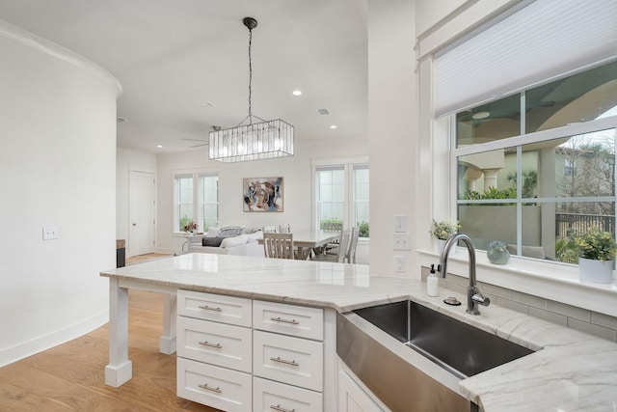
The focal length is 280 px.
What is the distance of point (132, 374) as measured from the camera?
223 cm

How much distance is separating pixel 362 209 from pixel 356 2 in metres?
4.48

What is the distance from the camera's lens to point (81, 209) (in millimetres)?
3047

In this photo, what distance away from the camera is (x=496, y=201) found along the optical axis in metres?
1.48

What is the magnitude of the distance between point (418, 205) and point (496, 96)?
688 mm

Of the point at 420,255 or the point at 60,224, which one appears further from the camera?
the point at 60,224

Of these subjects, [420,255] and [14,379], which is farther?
[14,379]

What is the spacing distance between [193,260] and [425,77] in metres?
2.26

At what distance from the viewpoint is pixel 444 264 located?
3.83 ft

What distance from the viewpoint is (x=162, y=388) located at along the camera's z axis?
208cm

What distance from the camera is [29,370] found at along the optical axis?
2.32 meters

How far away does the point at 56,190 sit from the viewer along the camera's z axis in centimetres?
279

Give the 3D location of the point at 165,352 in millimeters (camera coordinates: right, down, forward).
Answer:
(-1310, 1340, 2576)

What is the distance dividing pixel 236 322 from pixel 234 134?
2.60m

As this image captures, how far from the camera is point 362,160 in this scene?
6.25 metres

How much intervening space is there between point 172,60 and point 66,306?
9.10 ft

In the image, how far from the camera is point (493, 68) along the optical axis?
1377mm

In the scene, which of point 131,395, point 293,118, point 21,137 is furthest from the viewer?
point 293,118

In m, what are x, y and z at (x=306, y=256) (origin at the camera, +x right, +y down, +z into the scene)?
(-0.04, 0.85, 4.80)

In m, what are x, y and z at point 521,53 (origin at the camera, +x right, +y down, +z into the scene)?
(0.96, -0.68, 1.27)

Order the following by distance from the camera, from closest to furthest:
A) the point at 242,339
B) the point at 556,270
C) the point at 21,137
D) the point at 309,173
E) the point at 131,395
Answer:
1. the point at 556,270
2. the point at 242,339
3. the point at 131,395
4. the point at 21,137
5. the point at 309,173

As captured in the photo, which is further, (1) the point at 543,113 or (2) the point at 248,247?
(2) the point at 248,247

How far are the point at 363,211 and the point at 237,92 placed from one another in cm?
367
